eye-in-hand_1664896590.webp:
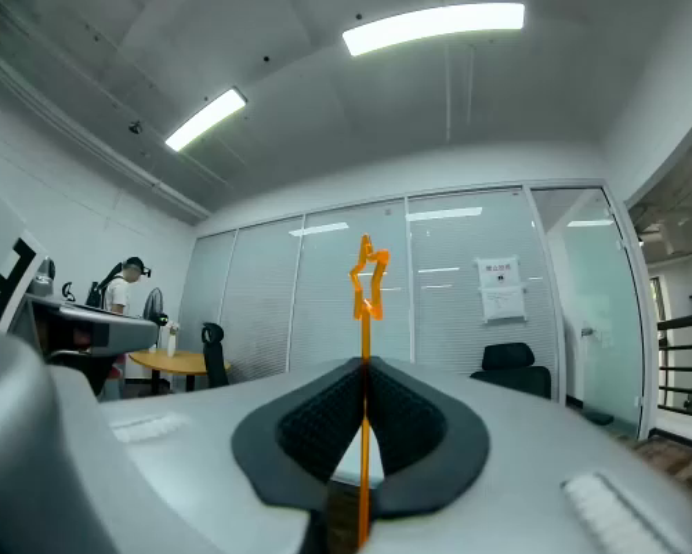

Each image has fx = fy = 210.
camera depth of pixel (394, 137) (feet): 6.9
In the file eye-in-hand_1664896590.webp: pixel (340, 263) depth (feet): 6.5
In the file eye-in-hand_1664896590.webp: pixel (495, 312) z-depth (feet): 4.4
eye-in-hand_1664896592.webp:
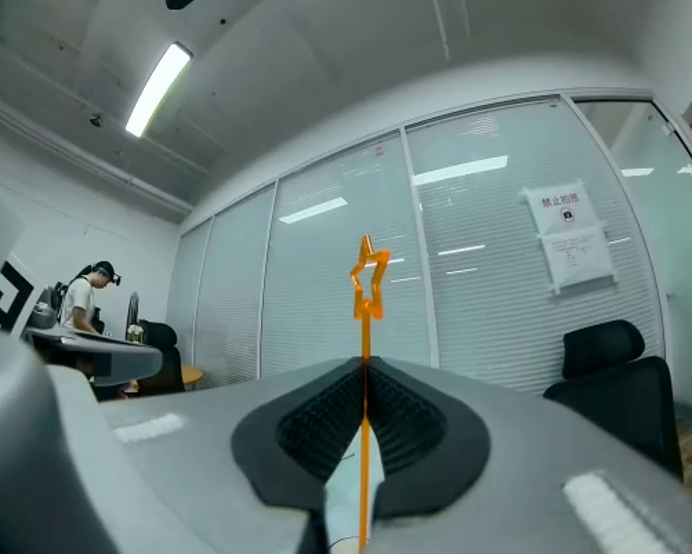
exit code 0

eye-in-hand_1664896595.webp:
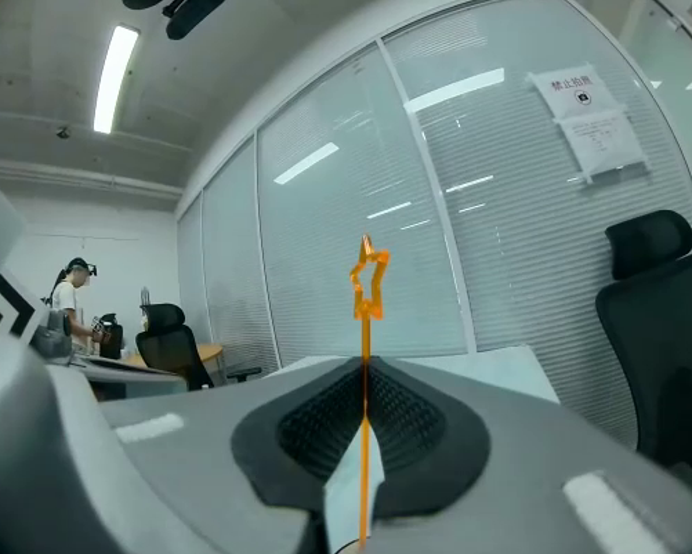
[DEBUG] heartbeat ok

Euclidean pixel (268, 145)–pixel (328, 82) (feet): 2.0
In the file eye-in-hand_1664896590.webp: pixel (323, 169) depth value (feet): 7.8
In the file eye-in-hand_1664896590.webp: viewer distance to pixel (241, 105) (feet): 4.6
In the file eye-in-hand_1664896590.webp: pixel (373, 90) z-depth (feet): 6.1
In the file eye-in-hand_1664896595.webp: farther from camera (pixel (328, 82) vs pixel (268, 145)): pixel (268, 145)
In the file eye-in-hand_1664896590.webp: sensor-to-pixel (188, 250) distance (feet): 10.4
